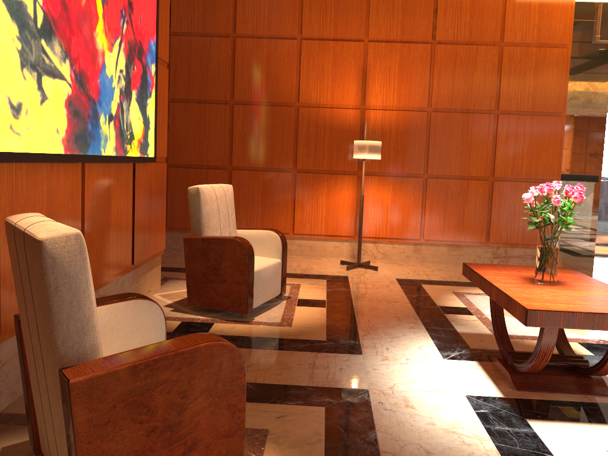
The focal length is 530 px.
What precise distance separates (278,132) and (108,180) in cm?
330

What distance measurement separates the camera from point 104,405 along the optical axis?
147cm

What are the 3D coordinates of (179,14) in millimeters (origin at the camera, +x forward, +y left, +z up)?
(6382, 1509, 2334)

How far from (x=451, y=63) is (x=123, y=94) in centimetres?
425

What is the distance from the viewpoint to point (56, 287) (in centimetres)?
145

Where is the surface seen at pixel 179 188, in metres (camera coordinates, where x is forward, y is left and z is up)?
(6.56, 1.55, 0.23)

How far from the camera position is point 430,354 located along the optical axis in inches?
131

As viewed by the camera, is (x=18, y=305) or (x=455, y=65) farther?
(x=455, y=65)

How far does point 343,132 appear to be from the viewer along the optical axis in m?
6.41

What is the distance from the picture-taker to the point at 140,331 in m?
2.16

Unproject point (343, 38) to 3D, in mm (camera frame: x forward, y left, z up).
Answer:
(6337, -476, 2032)

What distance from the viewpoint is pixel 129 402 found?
59.6 inches

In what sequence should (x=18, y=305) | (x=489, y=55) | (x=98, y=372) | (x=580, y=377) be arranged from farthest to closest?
(x=489, y=55) > (x=580, y=377) > (x=18, y=305) > (x=98, y=372)

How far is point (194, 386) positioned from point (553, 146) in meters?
5.88

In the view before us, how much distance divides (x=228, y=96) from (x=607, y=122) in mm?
11432

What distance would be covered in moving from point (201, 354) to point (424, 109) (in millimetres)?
5304

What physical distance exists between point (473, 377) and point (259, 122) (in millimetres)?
4275

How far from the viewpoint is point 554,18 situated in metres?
6.19

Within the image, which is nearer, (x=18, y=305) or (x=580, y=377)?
(x=18, y=305)

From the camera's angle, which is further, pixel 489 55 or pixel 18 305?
pixel 489 55

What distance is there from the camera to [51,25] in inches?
97.7

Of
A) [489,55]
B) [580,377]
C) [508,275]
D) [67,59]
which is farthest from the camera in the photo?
[489,55]

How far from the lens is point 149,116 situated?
3883 millimetres
